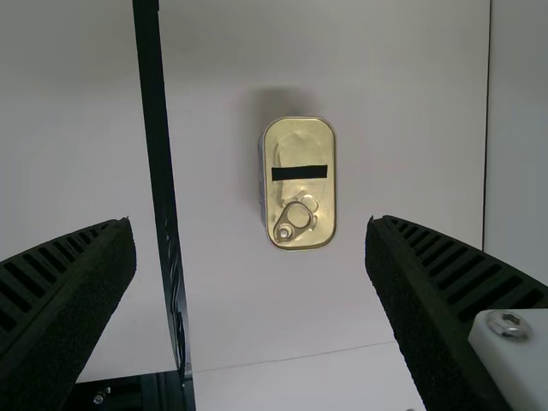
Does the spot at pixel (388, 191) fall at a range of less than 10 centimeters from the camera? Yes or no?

no

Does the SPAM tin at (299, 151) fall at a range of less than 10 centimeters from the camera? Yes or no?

no

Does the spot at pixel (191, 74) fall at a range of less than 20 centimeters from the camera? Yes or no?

no

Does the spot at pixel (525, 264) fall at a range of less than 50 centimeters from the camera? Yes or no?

yes

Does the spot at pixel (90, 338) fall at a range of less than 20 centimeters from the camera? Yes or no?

yes

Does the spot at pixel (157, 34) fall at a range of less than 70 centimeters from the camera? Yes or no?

yes

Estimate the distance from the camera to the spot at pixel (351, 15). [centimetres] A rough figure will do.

approx. 29 centimeters

